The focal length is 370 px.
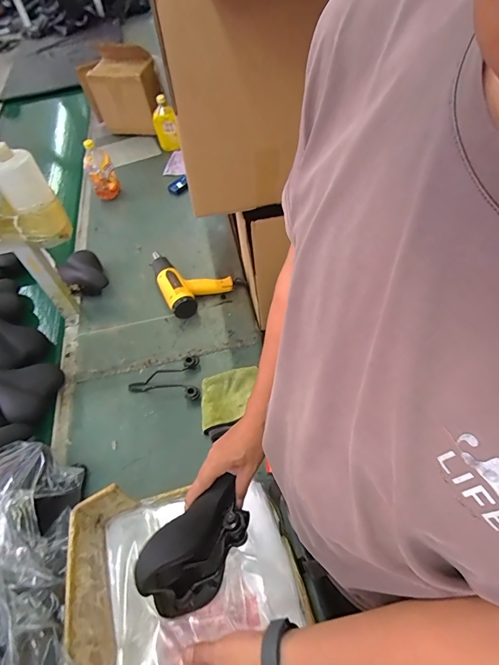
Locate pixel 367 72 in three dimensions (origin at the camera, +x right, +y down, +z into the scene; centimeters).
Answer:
(7.5, -16.6, 23.8)

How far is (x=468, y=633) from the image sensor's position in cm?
31.3

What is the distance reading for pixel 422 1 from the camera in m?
0.207

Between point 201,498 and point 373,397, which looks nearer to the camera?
point 373,397

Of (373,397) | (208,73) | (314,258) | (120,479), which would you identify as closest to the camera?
(373,397)

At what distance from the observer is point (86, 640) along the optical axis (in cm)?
52.1

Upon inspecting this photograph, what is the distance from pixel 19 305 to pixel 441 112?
125.2 cm

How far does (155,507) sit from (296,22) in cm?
83.0

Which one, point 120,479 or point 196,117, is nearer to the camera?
point 196,117

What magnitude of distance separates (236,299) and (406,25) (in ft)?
2.908

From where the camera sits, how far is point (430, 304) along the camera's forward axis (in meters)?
0.187

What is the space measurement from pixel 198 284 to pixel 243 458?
1.929ft

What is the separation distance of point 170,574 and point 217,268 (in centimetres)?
86.6

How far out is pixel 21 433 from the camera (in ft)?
2.825

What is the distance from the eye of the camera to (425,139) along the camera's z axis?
0.606 ft

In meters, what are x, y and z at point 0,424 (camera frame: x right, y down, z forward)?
(-0.601, 0.223, 0.900)

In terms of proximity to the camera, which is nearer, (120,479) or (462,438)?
(462,438)

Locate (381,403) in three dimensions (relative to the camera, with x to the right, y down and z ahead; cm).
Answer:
(8.1, 4.3, 22.9)

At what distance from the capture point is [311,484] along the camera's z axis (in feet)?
1.180

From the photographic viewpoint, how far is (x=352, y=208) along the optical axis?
237 mm

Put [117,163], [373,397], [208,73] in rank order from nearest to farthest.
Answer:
[373,397], [208,73], [117,163]

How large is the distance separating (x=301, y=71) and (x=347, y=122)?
1.463 ft

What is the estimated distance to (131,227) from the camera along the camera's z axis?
4.355 feet
